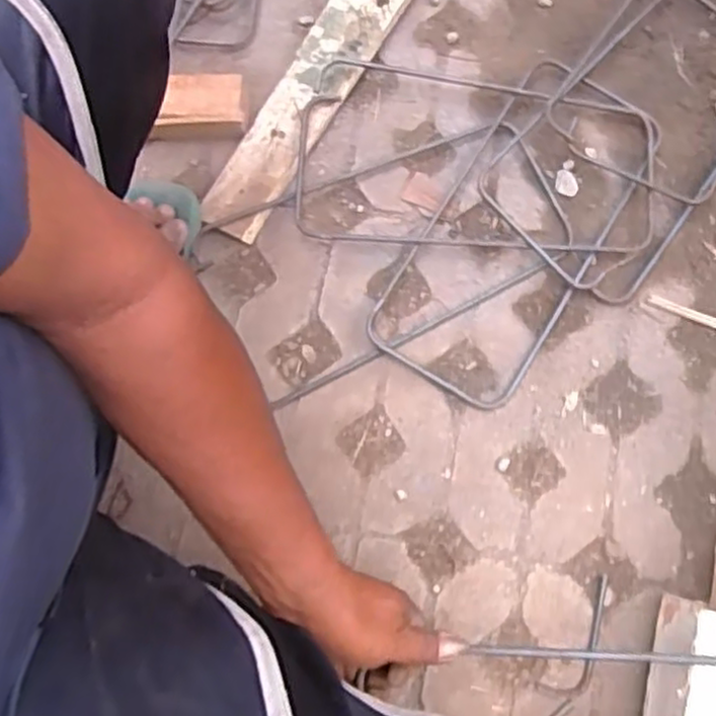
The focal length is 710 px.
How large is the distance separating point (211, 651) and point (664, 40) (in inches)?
27.50

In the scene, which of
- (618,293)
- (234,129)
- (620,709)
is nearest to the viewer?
(620,709)

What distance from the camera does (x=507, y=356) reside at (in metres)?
0.671

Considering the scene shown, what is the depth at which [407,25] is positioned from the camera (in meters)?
0.745

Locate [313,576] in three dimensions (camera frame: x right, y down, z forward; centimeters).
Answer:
(-2.4, 13.8, 49.5)

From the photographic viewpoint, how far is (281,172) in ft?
2.386

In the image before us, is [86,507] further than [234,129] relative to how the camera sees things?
No

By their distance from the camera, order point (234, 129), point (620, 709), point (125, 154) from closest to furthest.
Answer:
point (125, 154), point (620, 709), point (234, 129)

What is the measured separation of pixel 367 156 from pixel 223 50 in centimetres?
20.9

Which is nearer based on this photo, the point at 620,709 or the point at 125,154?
the point at 125,154

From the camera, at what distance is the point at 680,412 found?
63.7cm

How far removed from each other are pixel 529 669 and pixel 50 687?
1.312 ft

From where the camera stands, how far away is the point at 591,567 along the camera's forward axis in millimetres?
630

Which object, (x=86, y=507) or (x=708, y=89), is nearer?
(x=86, y=507)

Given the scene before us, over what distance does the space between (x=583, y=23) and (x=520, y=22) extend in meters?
0.071

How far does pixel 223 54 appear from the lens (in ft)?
2.565

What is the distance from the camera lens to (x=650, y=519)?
2.062 ft

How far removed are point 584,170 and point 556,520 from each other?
13.39 inches

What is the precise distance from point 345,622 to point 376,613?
0.076 ft

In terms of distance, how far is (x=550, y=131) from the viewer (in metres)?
0.687

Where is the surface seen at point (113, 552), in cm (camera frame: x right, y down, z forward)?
(-13.1, 10.5, 44.7)

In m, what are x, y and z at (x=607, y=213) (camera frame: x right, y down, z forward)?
(0.252, -0.146, 0.675)

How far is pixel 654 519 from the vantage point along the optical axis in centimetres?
62.8
